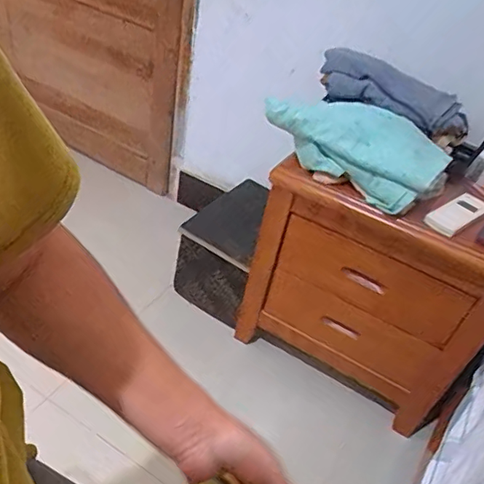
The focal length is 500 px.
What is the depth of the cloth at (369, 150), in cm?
92.5
